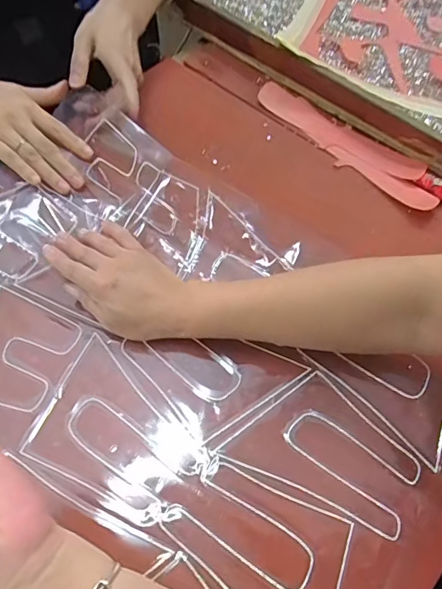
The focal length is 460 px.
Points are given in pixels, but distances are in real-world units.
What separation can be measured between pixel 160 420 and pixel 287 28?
0.577m

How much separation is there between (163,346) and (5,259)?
0.190 m

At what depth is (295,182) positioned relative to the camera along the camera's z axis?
1.819ft

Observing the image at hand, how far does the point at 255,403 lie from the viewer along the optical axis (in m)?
0.408

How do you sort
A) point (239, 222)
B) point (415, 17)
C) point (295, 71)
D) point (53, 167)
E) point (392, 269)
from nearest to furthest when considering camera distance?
point (392, 269) → point (239, 222) → point (53, 167) → point (295, 71) → point (415, 17)

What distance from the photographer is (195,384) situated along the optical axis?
0.415m

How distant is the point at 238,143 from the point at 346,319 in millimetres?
296

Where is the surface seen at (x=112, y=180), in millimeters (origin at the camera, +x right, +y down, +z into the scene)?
(-116, -121, 527)

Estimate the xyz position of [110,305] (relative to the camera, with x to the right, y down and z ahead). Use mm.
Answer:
(-98, 12, 420)

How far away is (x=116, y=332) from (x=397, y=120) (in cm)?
40.8

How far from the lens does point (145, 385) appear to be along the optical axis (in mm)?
416

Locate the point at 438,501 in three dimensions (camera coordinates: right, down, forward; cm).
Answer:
(18.0, 17.2, 35.3)

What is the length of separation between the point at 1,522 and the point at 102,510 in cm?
14.5

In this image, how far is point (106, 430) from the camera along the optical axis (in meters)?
0.396

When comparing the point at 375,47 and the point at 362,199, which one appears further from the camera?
the point at 375,47

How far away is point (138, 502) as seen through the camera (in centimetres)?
36.4

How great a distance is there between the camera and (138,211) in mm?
512

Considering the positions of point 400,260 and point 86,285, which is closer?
point 400,260

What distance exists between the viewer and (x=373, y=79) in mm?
626

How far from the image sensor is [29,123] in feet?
1.712

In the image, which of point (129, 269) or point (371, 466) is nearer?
point (371, 466)

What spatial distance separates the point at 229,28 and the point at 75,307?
437 mm

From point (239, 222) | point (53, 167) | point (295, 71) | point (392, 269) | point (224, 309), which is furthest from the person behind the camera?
point (295, 71)
